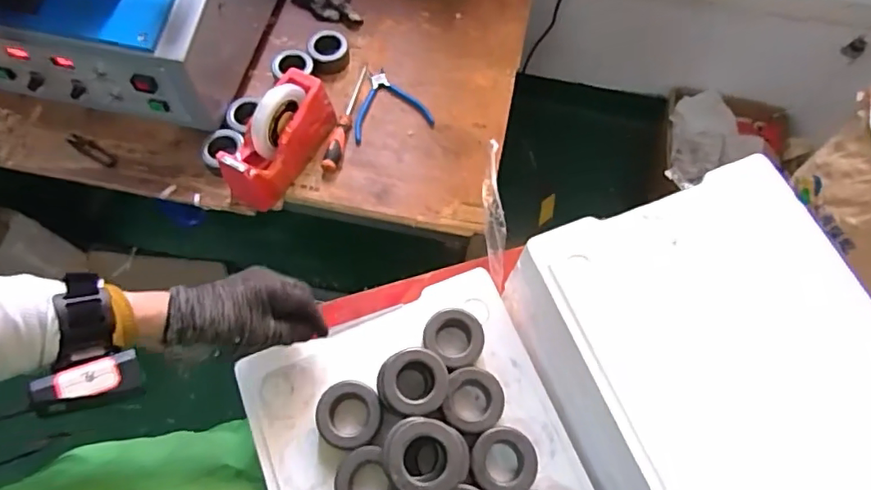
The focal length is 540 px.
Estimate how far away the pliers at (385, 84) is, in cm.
90.3
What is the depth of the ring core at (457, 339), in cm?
55.4
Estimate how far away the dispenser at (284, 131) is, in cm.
80.5
